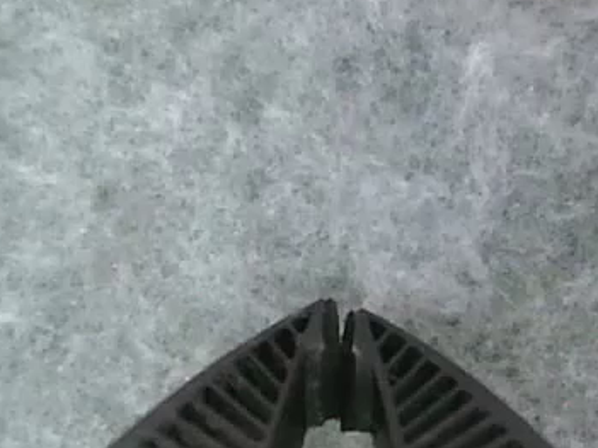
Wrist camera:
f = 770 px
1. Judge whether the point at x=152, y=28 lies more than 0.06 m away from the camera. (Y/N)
Y.
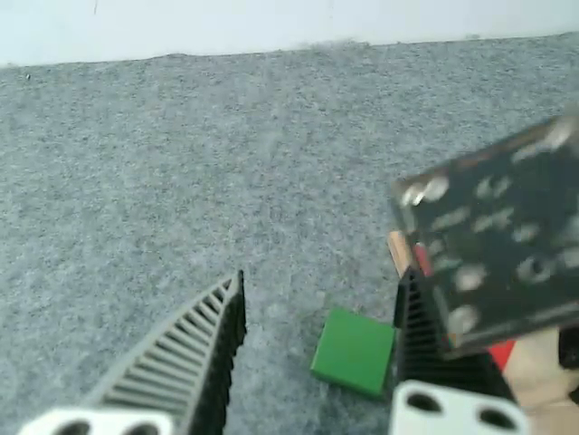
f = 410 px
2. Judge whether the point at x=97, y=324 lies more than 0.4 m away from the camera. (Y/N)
N.
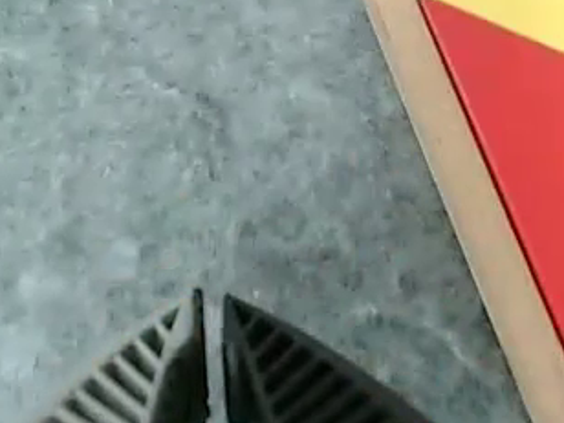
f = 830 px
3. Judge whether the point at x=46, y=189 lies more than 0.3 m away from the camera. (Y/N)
N.
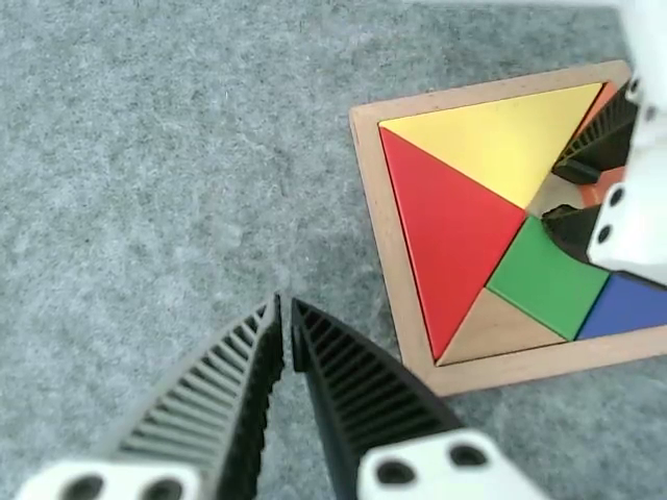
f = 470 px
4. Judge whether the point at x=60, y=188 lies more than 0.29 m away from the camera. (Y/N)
N.
